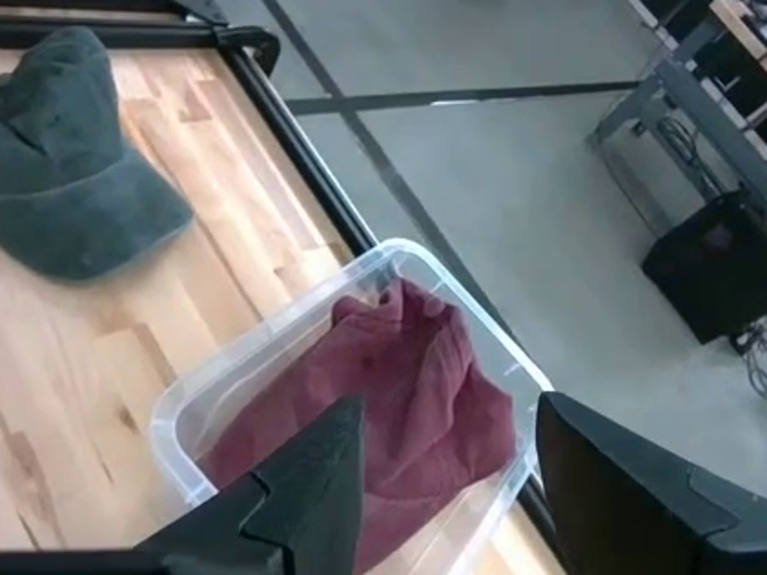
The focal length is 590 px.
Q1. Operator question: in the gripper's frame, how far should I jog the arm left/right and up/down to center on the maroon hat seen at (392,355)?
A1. left by 0.021 metres and down by 0.110 metres

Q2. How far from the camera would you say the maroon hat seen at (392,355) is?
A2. about 0.411 metres

